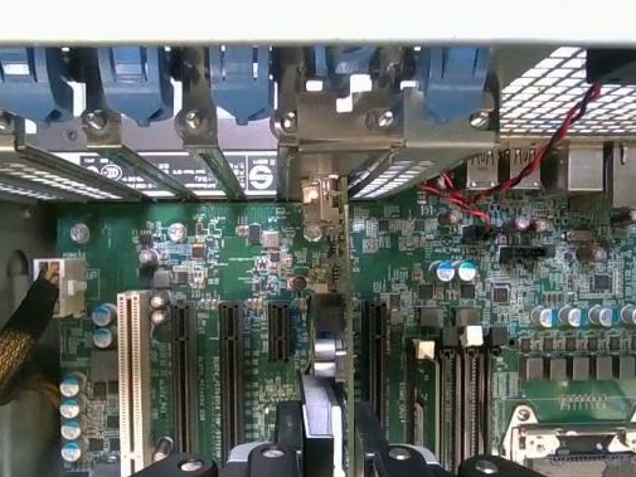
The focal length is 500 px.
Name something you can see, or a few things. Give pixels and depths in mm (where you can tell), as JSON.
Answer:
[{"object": "gpu", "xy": [323, 341]}, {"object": "green motherboard", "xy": [227, 241], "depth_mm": 212}]

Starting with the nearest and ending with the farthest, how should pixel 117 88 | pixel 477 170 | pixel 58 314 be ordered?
pixel 117 88
pixel 58 314
pixel 477 170

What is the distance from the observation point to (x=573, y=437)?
0.219 m

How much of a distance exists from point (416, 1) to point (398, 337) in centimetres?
17.0

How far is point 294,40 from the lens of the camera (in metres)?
0.065

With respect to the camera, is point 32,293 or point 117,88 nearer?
point 117,88

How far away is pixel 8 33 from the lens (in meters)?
0.060

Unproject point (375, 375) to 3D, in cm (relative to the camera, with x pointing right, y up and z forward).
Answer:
(2.5, -5.9, 21.2)

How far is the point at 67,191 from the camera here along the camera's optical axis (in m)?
0.172

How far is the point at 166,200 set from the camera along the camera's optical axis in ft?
0.689

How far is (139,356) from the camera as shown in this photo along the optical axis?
19.6cm

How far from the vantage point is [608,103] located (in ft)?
0.467

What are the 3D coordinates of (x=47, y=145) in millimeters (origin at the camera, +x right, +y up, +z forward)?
(-60, 21, 107)

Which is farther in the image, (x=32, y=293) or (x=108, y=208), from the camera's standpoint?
(x=108, y=208)

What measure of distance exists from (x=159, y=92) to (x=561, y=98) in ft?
0.335

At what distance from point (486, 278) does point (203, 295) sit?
12.4 cm

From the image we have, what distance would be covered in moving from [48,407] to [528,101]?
0.703 feet

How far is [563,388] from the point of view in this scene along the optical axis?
0.731 ft
